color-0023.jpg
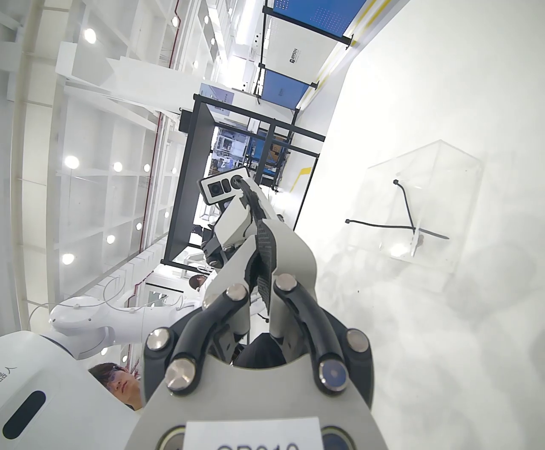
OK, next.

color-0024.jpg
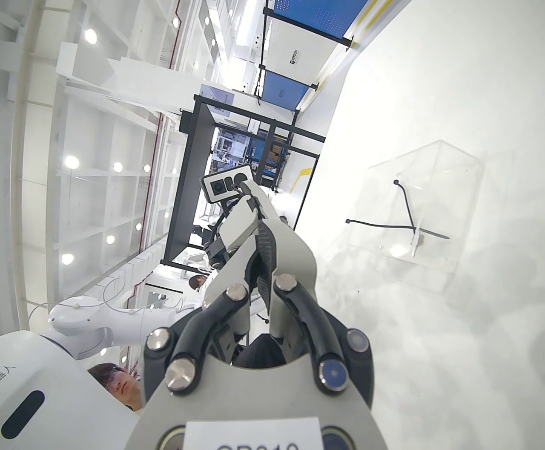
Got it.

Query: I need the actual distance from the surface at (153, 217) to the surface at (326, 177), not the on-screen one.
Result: 4.187 metres.
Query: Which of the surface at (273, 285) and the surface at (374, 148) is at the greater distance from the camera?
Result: The surface at (374, 148).
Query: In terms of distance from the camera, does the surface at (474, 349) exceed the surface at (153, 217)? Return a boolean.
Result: False
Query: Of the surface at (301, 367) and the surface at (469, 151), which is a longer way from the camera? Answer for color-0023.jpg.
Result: The surface at (469, 151).
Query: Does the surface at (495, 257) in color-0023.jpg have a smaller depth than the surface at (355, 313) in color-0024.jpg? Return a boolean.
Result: True
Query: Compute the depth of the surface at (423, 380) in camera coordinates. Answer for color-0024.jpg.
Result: 0.157 metres.
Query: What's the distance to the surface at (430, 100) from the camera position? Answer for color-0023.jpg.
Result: 0.235 metres.
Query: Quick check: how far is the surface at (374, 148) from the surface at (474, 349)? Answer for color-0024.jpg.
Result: 0.289 metres.
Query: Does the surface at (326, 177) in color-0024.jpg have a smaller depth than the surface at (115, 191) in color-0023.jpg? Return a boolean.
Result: True
